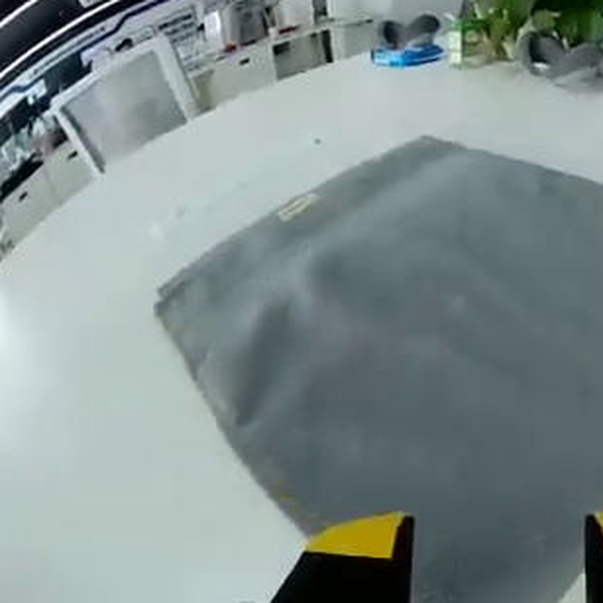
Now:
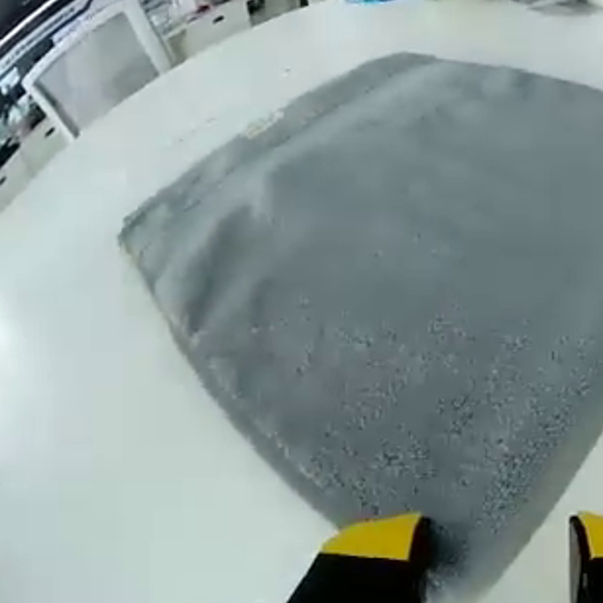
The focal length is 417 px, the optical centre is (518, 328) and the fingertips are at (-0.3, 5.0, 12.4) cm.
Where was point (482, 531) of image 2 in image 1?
out of view
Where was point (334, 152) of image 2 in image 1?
[369, 249]
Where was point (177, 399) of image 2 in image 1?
[220, 478]
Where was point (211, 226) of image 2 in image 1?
[253, 318]
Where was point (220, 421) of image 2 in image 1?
[268, 506]
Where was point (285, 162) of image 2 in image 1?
[323, 254]
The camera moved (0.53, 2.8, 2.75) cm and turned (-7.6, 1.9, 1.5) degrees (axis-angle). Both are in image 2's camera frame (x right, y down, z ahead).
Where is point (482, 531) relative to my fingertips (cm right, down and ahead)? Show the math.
In image 1: out of view, so can't triangulate
Depth by eye ≈ 12.4 cm
Right of the camera ≈ -1.2 cm
Down from the camera ≈ 6.6 cm
From the fingertips = (right, down, depth) - fingertips = (-1.2, 6.6, 12.4) - (-0.3, 5.0, 12.4) = (-0.9, 1.6, 0.0) cm
Would the fingertips close on that exact spot? maybe
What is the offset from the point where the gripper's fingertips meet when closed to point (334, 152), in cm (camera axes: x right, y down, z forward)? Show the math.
In image 1: (369, 249)
Lens distortion: too large to triangulate
Depth by eye ≈ 24.3 cm
Right of the camera ≈ -12.3 cm
Down from the camera ≈ -11.9 cm
From the fingertips = (right, down, depth) - fingertips = (-12.3, -11.9, 24.3) - (-0.3, 5.0, 12.4) = (-12.0, -16.9, 11.9) cm
Would the fingertips close on that exact spot? no
